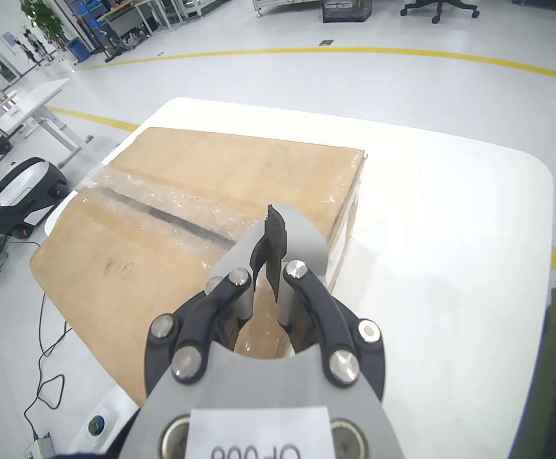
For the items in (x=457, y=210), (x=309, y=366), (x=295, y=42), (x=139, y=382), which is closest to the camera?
(x=309, y=366)

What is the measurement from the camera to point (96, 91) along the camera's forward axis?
2.973 metres

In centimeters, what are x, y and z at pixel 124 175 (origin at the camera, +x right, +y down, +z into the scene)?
(-17.6, -5.6, 24.7)

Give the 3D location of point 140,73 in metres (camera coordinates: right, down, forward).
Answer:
(-1.811, -2.093, 2.808)

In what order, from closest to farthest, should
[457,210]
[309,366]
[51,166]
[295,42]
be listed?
[309,366] → [457,210] → [51,166] → [295,42]

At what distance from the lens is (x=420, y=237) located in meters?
0.283

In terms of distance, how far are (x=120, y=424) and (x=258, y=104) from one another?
188.2 cm

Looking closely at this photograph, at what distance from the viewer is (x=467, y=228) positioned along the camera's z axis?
0.884 ft

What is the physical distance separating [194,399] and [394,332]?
0.268 meters

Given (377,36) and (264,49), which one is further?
(264,49)

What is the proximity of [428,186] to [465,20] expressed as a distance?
263.2cm

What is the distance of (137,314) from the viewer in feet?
0.509

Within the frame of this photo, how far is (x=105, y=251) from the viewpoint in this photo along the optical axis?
196mm

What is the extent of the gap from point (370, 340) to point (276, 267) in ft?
0.167

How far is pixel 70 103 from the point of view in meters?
3.080

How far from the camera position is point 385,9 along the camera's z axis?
195.7cm

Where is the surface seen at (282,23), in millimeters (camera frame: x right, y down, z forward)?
(152, -2403, 2383)

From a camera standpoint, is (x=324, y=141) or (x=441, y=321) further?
(x=324, y=141)

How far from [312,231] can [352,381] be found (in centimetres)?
6.1

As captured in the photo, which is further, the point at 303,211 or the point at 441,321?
the point at 441,321

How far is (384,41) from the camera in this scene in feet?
5.441

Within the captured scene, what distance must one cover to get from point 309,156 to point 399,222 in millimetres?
202

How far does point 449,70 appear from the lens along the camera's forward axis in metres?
1.303
